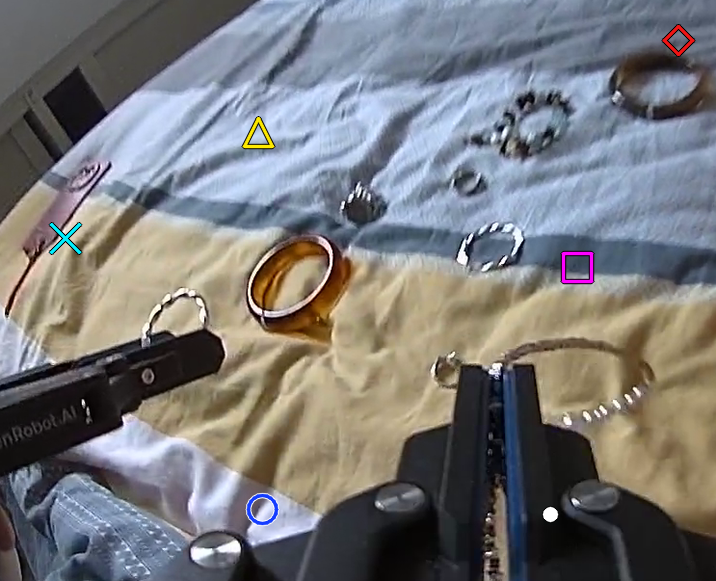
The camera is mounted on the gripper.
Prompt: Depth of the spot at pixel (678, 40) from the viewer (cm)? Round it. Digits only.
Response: 40

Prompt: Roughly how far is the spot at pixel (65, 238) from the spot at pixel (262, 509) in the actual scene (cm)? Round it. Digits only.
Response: 47

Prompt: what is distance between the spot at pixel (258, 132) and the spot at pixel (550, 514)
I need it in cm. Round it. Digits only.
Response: 56

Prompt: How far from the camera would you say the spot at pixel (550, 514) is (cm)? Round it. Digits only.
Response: 8

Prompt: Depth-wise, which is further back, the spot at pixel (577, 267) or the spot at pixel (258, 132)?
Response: spot at pixel (258, 132)

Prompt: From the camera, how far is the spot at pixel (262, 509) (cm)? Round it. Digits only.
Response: 30

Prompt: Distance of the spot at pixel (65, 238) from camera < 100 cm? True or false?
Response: True

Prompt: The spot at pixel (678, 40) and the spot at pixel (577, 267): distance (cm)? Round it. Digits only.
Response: 25

